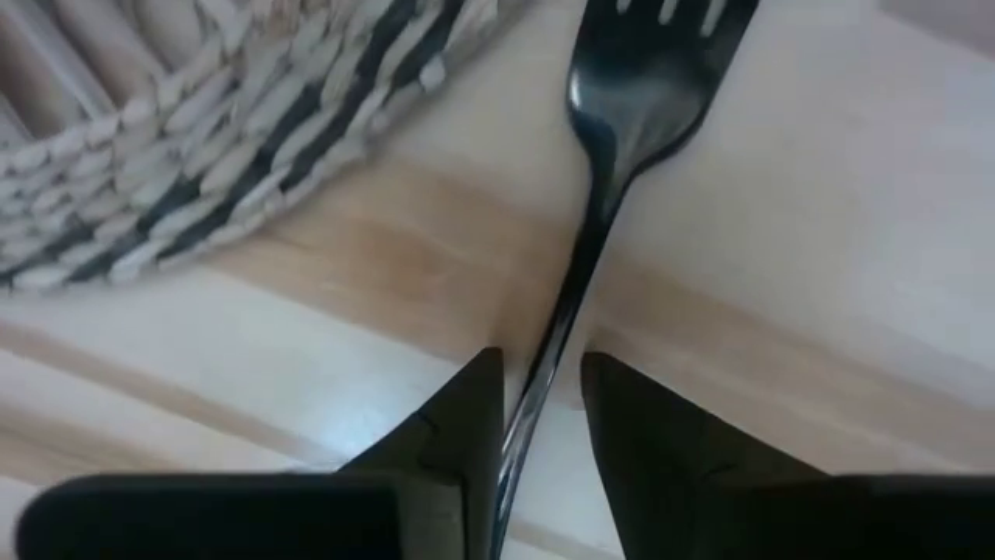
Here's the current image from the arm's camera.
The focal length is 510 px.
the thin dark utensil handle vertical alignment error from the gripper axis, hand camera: 21 mm down
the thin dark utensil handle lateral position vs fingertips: 7 mm to the left
